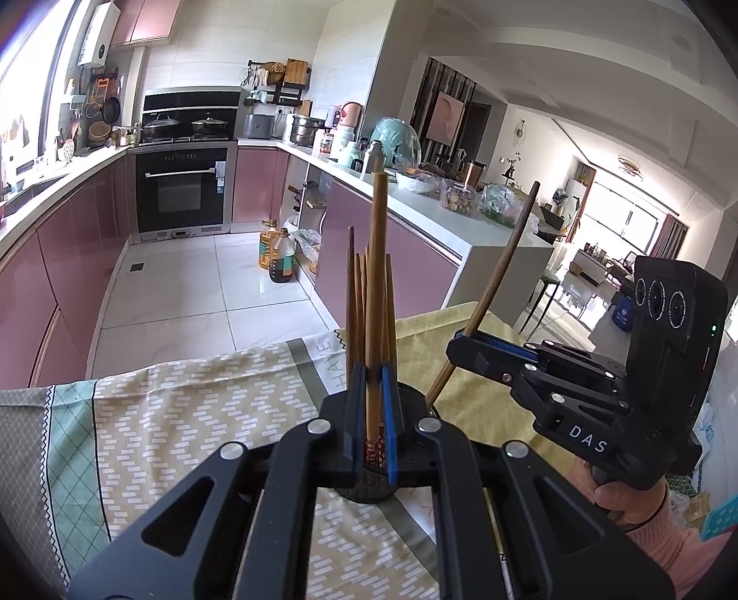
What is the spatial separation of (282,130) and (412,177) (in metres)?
1.78

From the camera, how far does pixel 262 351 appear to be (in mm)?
346

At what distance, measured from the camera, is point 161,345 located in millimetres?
1103

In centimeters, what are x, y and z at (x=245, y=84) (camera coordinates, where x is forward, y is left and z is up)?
(183.3, 113.3, 192.4)

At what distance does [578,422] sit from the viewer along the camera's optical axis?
0.297ft

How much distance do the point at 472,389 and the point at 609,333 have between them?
3768 millimetres

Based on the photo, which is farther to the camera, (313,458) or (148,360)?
(148,360)

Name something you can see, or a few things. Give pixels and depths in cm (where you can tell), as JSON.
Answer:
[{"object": "holder", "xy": [369, 489], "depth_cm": 20.8}, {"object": "tiled kitchen floor", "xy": [185, 296], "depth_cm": 142.9}, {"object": "lighter chopstick", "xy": [378, 277]}, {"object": "standing chopsticks", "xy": [358, 314]}]

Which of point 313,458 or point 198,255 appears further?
point 198,255

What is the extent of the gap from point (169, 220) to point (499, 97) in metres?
4.64

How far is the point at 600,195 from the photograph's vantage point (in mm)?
4736

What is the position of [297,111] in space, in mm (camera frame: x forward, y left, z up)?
(2250, 711, 1809)

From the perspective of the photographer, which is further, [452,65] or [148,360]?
[452,65]

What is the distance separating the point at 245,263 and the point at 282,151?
2.981 ft

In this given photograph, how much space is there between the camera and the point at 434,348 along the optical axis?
1.447 ft

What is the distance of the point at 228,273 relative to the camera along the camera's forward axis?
1.72m

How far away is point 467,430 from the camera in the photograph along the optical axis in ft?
1.05

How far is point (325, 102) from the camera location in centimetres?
190.3
